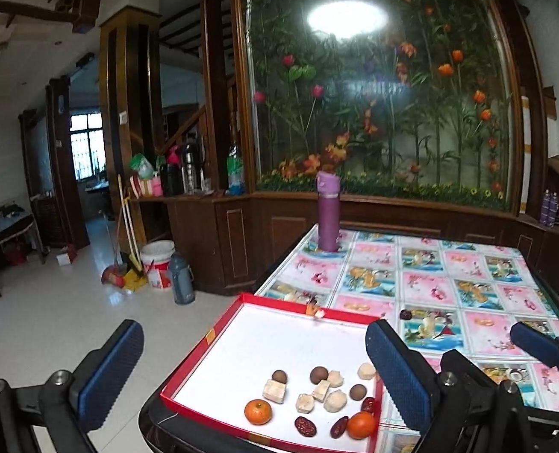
For the spot at column 141, row 147 versus the purple bottle @ column 328, row 214, closer to the camera is the purple bottle @ column 328, row 214.
Of the spot at column 270, row 366 and the table @ column 470, row 291, the one in front from the camera's view is the spot at column 270, row 366.
The picture puts the spot at column 42, row 174 at a depth of 9ft.
From where the picture was taken, the spot at column 147, row 263 is about 6ft away.
The picture puts the spot at column 102, row 183 at a depth of 12ft.
The camera sees the spot at column 293, row 191 at a depth of 5ft.
